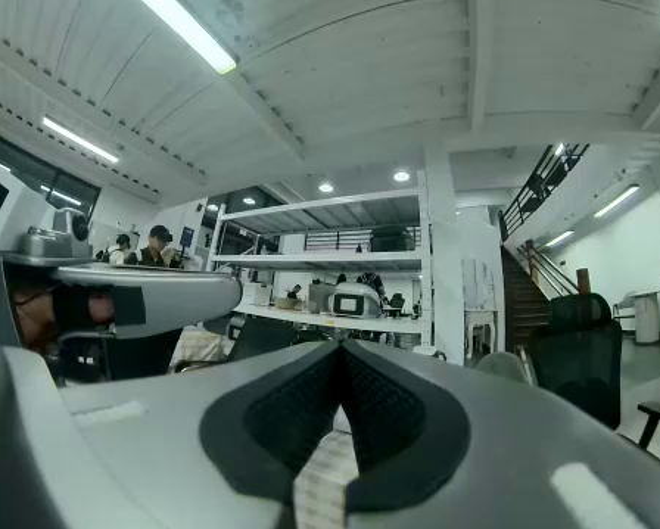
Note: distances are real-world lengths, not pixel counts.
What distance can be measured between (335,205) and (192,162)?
2.763 meters

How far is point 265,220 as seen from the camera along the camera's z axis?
208.4 cm

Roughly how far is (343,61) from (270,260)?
167.5 centimetres

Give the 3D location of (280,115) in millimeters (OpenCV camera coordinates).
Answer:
(-532, -1494, 1938)

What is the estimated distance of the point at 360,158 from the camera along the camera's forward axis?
208.7 cm

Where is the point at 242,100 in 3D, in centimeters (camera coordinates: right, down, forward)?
(-80.3, -139.8, 157.4)

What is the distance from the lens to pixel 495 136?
1.502m

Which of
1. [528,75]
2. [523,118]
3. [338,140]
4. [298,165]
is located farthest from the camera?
[298,165]

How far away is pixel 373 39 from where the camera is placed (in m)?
1.067

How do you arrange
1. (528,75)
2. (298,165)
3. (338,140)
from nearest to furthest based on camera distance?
(528,75) → (338,140) → (298,165)

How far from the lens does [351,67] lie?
133.2 centimetres

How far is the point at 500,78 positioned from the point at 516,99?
31.5cm

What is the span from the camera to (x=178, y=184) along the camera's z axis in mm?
3619

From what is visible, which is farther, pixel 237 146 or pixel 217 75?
pixel 237 146

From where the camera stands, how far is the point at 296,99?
5.648ft

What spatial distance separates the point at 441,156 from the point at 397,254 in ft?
3.734

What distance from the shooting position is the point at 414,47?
1076 mm

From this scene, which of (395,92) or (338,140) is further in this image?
(338,140)

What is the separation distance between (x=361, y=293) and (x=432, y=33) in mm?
1919

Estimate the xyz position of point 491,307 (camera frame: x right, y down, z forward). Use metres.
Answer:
(2.441, 0.727, 2.920)

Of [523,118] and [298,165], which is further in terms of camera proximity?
[298,165]

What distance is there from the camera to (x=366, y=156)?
205.9 centimetres

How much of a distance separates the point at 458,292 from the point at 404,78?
1758mm
